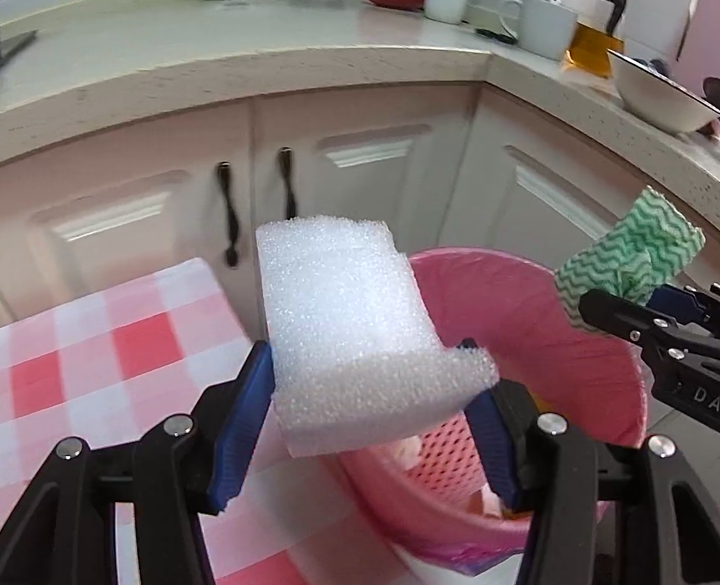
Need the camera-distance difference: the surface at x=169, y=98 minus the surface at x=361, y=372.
About 128 mm.

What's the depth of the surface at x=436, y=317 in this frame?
About 366 mm.

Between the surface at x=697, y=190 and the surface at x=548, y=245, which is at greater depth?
The surface at x=548, y=245.

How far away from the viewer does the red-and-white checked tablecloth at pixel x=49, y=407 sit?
About 233 mm.

